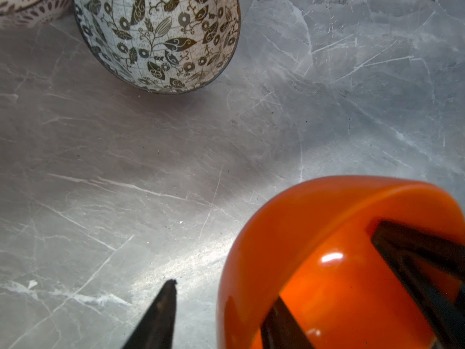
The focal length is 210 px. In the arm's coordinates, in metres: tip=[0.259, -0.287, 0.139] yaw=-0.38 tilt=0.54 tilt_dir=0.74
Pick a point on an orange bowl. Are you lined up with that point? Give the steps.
Orange bowl: pixel (343, 274)
Going straight down, the gripper lands at: (188, 226)
Gap right in the picture ≈ 0.093 m
Gap up in the picture ≈ -0.015 m
Picture right, in the arm's axes = (cos(yaw), sin(yaw)) = (cos(-0.38), sin(-0.38)) = (0.929, -0.371)
Picture up, in the arm's axes = (-sin(yaw), cos(yaw)) = (0.371, 0.929)
Move = gap right × picture right + gap up × picture up = 0.093 × (0.929, -0.371) + (-0.015) × (0.371, 0.929) = (0.081, -0.048) m
Target = tip + move = (0.259, -0.287) + (0.081, -0.048) = (0.340, -0.335) m
Length of the move = √(0.081² + (-0.048)²) = 0.094 m
Lined up (within 0.02 m)? 0.094 ≥ 0.02, so no
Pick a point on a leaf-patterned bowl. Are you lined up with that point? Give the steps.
Leaf-patterned bowl: pixel (161, 35)
Going straight down, the gripper lands at: (188, 226)
Gap right in the picture ≈ -0.026 m
Gap up in the picture ≈ 0.172 m
Picture right, in the arm's axes = (cos(yaw), sin(yaw)) = (cos(-0.38), sin(-0.38)) = (0.929, -0.371)
Picture up, in the arm's axes = (-sin(yaw), cos(yaw)) = (0.371, 0.929)
Move = gap right × picture right + gap up × picture up = -0.026 × (0.929, -0.371) + 0.172 × (0.371, 0.929) = (0.040, 0.169) m
Target = tip + move = (0.259, -0.287) + (0.040, 0.169) = (0.299, -0.118) m
Length of the move = √(0.040² + 0.169²) = 0.174 m
Lined up (within 0.02 m)? 0.174 ≥ 0.02, so no
